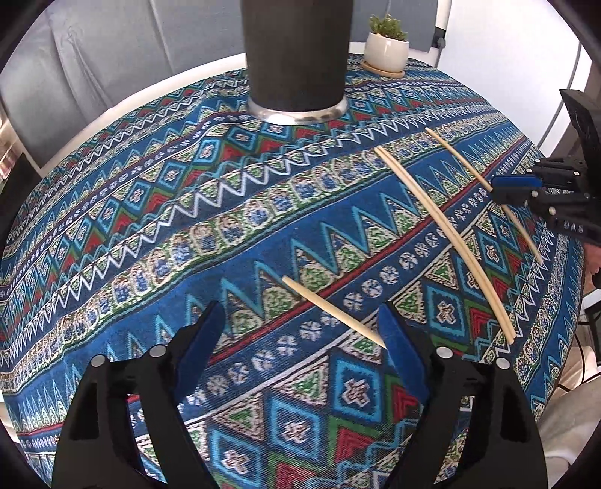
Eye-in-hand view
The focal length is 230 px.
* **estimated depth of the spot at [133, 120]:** 0.23 m
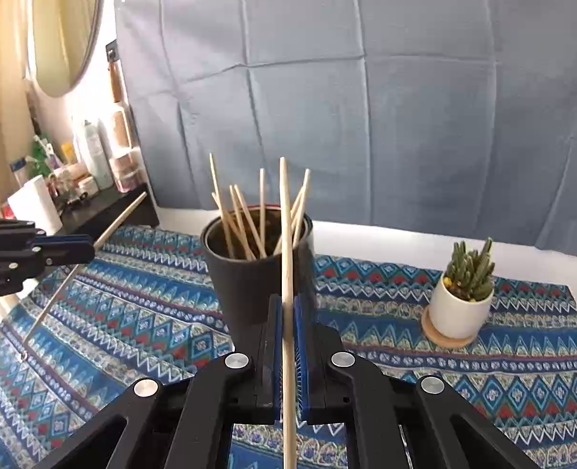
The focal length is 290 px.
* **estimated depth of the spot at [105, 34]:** 0.53 m
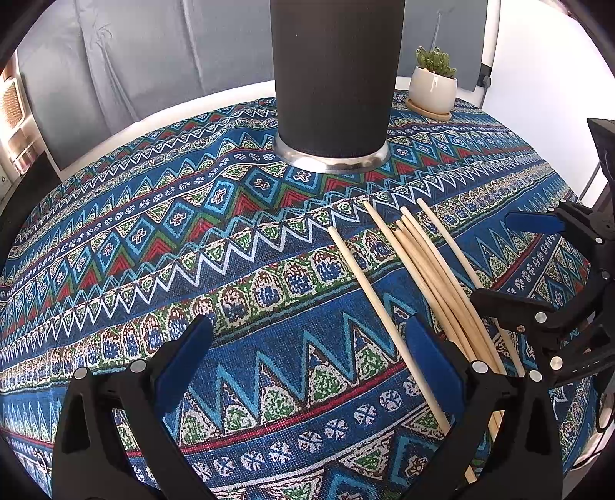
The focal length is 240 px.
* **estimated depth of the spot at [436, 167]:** 0.20 m
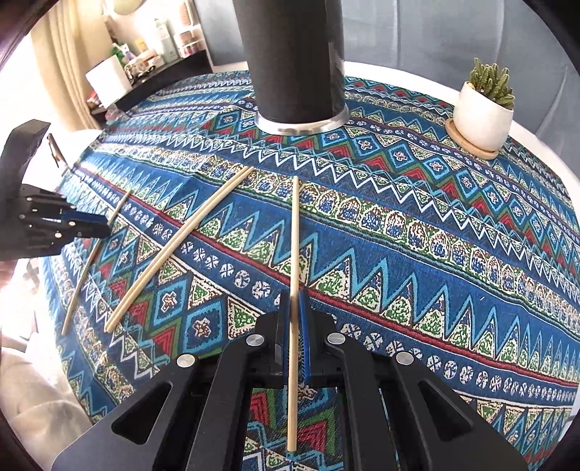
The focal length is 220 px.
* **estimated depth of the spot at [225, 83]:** 0.37 m
